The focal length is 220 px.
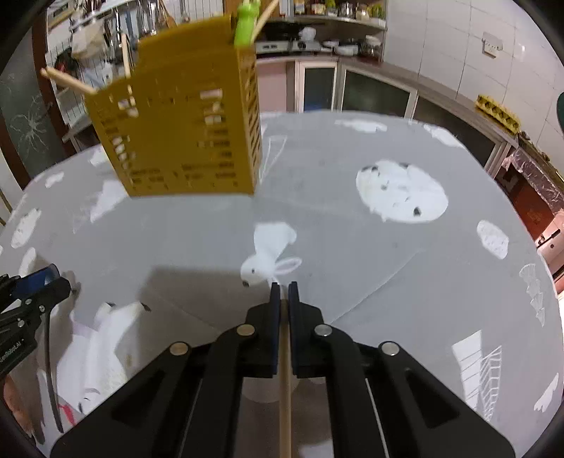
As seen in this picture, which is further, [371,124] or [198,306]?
[371,124]

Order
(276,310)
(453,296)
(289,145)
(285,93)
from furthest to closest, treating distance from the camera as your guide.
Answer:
(285,93) → (289,145) → (453,296) → (276,310)

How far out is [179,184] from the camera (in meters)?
0.189

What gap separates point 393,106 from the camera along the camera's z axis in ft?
3.046

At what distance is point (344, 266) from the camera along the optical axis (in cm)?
14.8

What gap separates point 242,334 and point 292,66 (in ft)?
4.176

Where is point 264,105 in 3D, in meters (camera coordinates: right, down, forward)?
(-0.101, -0.710, 1.081)

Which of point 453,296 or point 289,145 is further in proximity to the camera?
point 289,145

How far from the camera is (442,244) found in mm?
156

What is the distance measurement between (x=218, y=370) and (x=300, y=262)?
0.103 metres

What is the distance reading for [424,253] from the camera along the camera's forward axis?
152mm

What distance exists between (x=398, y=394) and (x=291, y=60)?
1295 millimetres

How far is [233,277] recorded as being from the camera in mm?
145

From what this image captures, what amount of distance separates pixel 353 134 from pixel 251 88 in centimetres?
16.3

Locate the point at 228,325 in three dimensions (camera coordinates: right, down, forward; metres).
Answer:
(-0.034, 0.059, 0.125)

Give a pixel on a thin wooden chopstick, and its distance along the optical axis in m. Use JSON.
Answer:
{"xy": [286, 388], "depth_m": 0.094}

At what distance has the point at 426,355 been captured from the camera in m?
0.103

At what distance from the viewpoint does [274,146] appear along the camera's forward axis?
9.43 inches
